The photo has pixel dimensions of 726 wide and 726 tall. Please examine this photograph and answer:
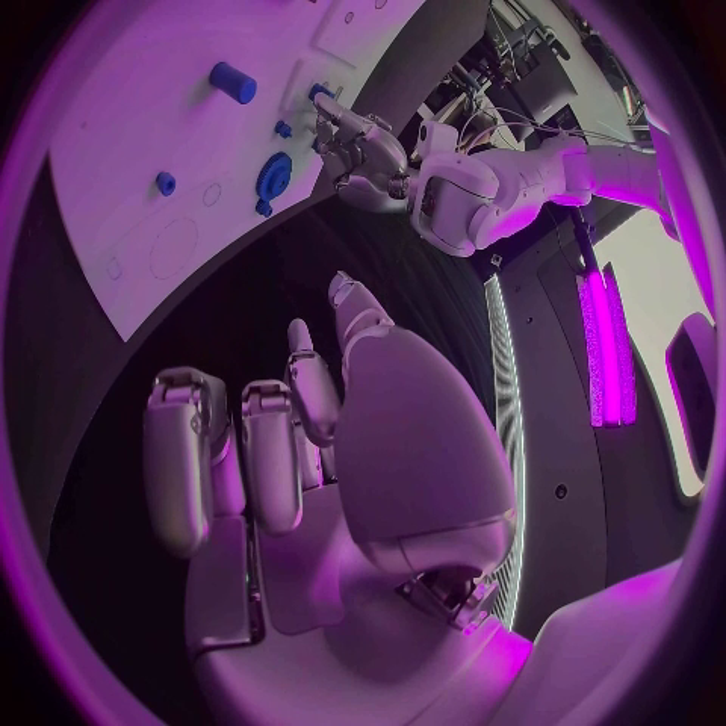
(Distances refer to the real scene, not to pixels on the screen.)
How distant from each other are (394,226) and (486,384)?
1.159m

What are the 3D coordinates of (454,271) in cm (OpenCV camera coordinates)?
(90.2, -66.5, 169.0)

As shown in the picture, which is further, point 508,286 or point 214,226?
point 508,286

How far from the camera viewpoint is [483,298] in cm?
208.0

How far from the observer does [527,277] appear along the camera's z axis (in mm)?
1694

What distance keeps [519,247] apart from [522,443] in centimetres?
196.4

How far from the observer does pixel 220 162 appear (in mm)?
147

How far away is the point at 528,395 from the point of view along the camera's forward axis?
3.956 feet

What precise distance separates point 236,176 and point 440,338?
1.159 metres

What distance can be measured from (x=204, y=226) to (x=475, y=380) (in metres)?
1.528

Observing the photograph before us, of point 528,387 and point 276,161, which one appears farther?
point 528,387

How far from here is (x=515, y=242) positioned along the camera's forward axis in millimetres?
1884

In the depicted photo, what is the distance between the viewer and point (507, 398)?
4.438ft

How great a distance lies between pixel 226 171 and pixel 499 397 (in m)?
1.859

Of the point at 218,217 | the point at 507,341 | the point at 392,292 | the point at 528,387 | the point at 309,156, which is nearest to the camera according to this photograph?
the point at 218,217

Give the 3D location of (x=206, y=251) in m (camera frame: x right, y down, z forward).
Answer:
(-0.208, -0.122, 0.223)

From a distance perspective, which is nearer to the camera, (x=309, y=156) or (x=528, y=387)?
(x=309, y=156)

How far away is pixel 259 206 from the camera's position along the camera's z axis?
0.853 feet

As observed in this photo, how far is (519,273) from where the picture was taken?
182.8 cm

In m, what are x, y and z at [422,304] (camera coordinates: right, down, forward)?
(0.379, -0.261, 1.118)

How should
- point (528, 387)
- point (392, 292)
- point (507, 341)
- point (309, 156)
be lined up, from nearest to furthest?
point (309, 156) → point (392, 292) → point (528, 387) → point (507, 341)

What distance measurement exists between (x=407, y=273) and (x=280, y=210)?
2.996ft

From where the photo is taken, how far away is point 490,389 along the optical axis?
1.437 meters
